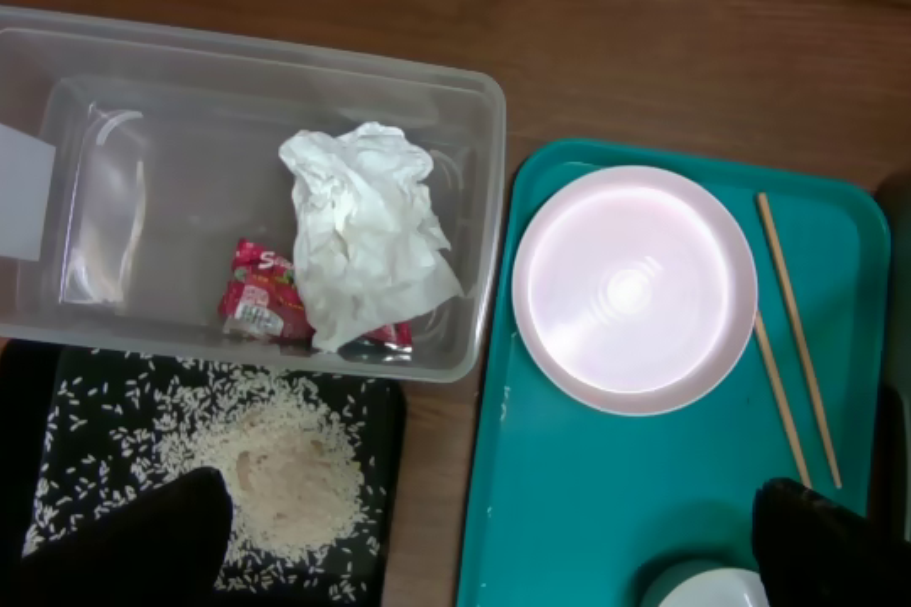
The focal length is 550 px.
### What does the white tissue measure lengthwise?
Looks like 0.138 meters.

### I'm curious how wide the white tissue is.
Approximately 0.098 meters.

### How far does the white tissue lie from the point of view of this shot?
Estimated at 0.374 meters.

### Range to the black tray?
The depth is 0.391 meters.

